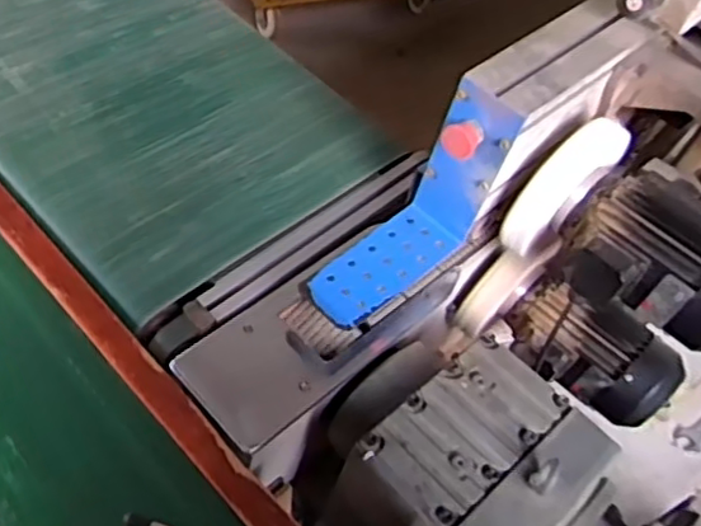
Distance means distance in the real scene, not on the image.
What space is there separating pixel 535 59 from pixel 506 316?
0.36m

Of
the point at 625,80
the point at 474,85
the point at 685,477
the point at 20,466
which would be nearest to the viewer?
the point at 20,466

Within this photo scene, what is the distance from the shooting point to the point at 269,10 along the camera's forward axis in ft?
8.67

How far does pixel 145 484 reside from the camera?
70.7 cm

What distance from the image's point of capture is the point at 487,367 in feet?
2.94

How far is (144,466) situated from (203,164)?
0.41m

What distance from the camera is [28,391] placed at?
0.73 m

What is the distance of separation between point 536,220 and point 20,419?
1.981ft

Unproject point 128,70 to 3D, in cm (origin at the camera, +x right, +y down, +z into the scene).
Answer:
(-32.3, -28.1, 104.0)

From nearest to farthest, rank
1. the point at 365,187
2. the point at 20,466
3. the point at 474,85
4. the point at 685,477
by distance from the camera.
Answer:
1. the point at 20,466
2. the point at 474,85
3. the point at 365,187
4. the point at 685,477

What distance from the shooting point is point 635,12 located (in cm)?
84.9

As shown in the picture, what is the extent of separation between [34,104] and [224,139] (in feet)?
0.88

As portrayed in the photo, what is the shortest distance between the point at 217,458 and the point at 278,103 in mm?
559

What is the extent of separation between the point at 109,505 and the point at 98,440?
0.07 meters

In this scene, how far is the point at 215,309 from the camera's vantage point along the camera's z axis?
2.795 ft

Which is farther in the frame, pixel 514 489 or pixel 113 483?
pixel 514 489

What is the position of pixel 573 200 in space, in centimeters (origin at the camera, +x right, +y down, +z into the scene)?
(24.8, -7.3, 89.6)

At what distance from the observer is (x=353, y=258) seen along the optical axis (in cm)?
87.7

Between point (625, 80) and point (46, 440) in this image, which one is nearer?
point (46, 440)

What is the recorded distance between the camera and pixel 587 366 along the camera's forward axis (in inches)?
38.55

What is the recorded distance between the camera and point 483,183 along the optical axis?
0.84 meters

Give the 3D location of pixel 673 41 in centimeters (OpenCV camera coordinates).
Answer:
(35.1, -24.6, 88.0)

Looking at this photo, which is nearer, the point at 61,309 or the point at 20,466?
the point at 20,466
